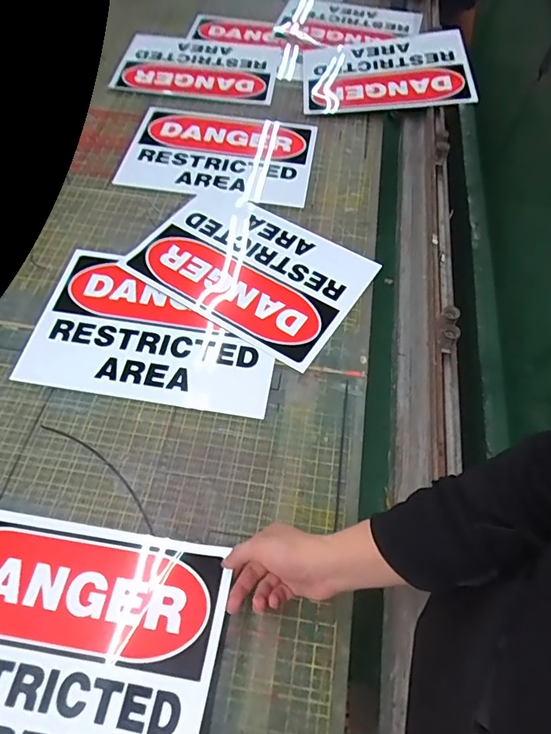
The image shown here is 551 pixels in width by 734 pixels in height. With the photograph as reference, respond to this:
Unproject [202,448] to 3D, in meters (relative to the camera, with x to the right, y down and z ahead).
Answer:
(-0.094, 0.105, 0.612)

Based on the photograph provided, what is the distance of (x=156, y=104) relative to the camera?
100.5 centimetres

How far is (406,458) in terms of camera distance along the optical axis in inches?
23.83

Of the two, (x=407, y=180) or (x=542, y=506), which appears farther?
(x=407, y=180)

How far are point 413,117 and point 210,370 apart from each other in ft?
2.419

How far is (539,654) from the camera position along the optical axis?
42.9 centimetres

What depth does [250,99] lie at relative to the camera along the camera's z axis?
102.0cm

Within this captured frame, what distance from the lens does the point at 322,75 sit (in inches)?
42.05

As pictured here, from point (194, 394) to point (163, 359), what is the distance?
0.074m

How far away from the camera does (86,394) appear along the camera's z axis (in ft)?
2.122

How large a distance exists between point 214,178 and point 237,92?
28.7 cm

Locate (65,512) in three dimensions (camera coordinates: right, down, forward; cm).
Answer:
(-25.0, 17.3, 56.4)

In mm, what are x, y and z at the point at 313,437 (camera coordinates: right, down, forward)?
(50, 93, 623)

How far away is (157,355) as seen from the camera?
0.681 meters

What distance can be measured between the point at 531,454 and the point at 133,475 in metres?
0.440

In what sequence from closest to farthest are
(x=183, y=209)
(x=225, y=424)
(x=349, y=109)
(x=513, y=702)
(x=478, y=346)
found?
(x=513, y=702)
(x=225, y=424)
(x=183, y=209)
(x=349, y=109)
(x=478, y=346)

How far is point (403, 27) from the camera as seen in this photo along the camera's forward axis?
3.912ft

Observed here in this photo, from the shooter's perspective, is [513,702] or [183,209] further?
[183,209]

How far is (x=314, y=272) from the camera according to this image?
0.772 meters

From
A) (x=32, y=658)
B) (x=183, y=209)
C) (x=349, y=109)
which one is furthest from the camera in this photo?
(x=349, y=109)

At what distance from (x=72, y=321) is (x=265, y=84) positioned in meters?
0.728

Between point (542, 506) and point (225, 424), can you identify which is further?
point (225, 424)

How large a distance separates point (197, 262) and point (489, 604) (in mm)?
614
